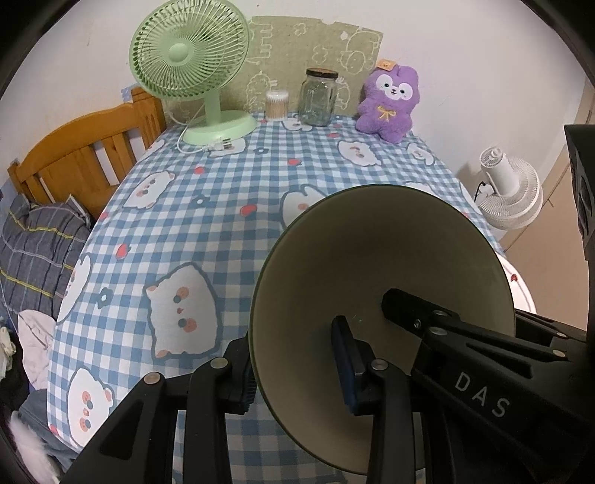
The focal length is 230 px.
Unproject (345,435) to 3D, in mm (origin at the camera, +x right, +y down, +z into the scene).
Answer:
(20, 78, 79)

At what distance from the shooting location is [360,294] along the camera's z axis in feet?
0.419

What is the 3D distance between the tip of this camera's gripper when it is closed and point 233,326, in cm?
9.8

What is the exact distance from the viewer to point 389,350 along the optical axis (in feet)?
0.410

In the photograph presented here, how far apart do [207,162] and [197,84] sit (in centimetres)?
14.8

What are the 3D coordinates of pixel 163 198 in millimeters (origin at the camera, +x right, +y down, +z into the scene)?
(-207, -93, 293)

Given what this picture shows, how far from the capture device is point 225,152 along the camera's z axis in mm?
375

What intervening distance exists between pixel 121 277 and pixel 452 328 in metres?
0.310

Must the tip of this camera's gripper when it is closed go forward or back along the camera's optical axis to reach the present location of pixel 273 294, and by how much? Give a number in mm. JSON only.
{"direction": "back", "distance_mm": 44}

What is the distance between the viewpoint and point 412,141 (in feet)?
1.639

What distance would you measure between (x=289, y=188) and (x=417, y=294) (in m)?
0.249

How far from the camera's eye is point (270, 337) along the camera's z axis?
0.083m

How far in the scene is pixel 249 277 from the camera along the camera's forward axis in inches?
9.18

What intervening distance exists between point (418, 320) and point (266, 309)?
7.0 centimetres

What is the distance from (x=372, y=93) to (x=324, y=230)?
516 mm

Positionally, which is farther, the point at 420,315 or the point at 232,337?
the point at 232,337

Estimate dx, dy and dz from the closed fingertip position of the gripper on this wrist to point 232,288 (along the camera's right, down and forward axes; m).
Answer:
(-0.068, -0.006, 0.094)

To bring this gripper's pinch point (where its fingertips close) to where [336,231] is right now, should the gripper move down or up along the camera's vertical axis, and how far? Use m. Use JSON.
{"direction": "up", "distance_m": 0.049}

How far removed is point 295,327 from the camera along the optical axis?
10.1 cm

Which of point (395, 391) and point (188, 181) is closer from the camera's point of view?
point (395, 391)

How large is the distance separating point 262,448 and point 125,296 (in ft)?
0.697

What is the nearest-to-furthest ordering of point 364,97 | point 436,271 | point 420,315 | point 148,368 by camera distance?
point 420,315, point 436,271, point 148,368, point 364,97

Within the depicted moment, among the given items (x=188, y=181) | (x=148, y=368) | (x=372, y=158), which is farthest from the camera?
(x=372, y=158)

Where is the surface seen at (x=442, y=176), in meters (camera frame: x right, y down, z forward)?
(0.311, -0.183, 0.406)

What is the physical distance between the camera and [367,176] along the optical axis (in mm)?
364

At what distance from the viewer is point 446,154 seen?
2.027ft

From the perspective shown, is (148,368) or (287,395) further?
(148,368)
